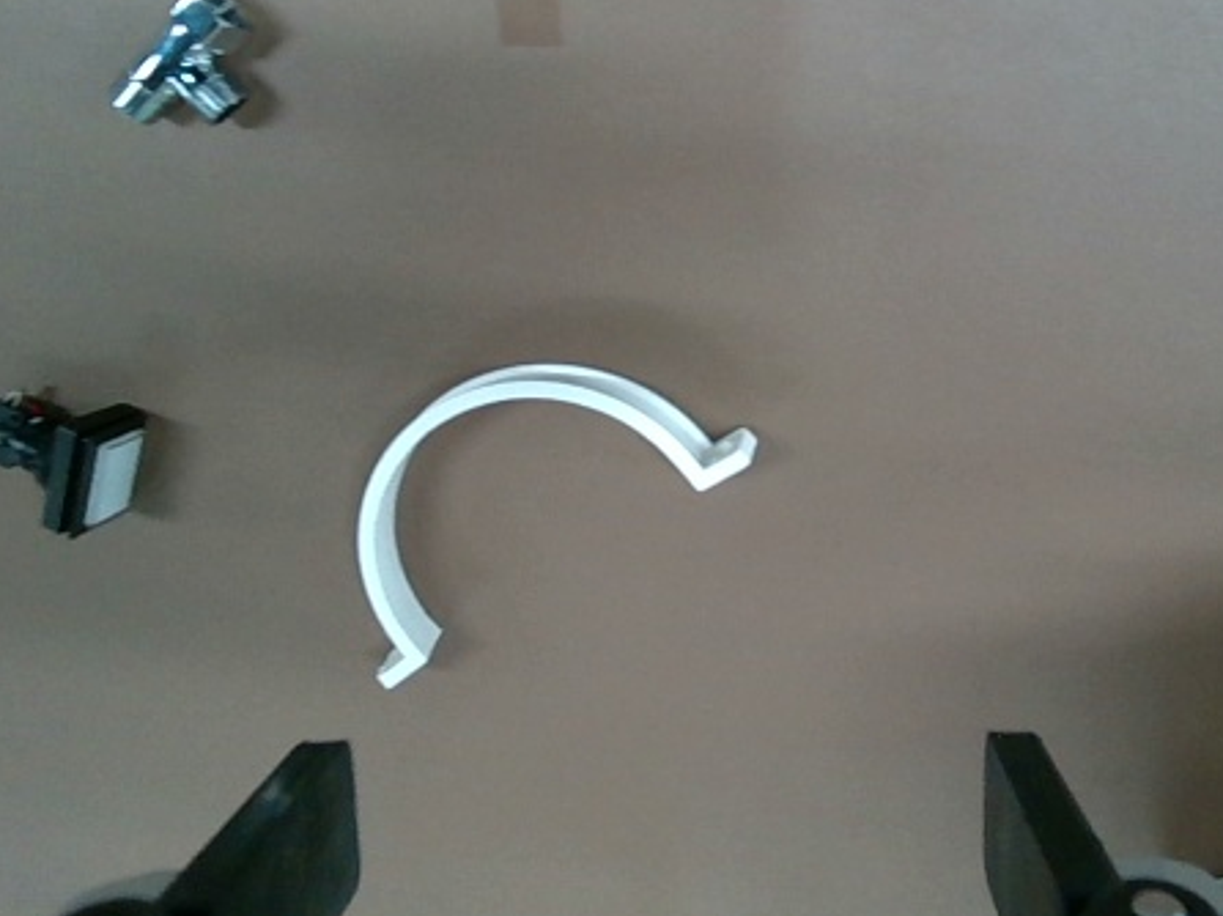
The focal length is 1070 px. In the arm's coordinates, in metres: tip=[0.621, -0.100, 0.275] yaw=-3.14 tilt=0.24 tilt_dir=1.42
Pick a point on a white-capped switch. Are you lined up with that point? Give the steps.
White-capped switch: at (75, 462)
Spot straight below the gripper: (743, 286)
Offset right in the image: about -0.270 m
Offset up in the image: about -0.062 m
Image right, in the arm's axes = (cos(yaw), sin(yaw)) = (cos(-3.14), sin(-3.14)) = (-1.000, -0.002)
Image up, in the arm's axes = (-sin(yaw), cos(yaw)) = (0.002, -1.000)
Move = offset right * image right + offset up * image up = -0.270 * (-1.000, -0.002) + (-0.062) * (0.002, -1.000) = (0.270, 0.063) m
Target = tip + move = (0.621, -0.100) + (0.270, 0.063) = (0.891, -0.037) m
Length of the move = sqrt(0.270^2 + 0.063^2) = 0.277 m
Lined up (within 0.02 m)? 0.277 >= 0.02, so no
